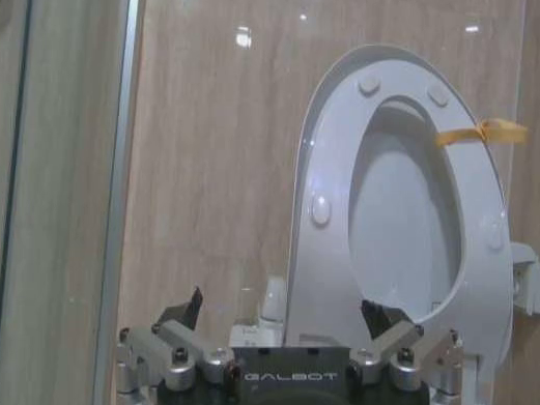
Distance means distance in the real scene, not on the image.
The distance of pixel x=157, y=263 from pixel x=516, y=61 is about 106.1 centimeters.
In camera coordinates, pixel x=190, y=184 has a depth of 83.9 centimeters.
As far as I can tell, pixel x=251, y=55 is 88.9 centimeters from the camera.
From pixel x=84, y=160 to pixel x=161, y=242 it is 22.0 centimeters.
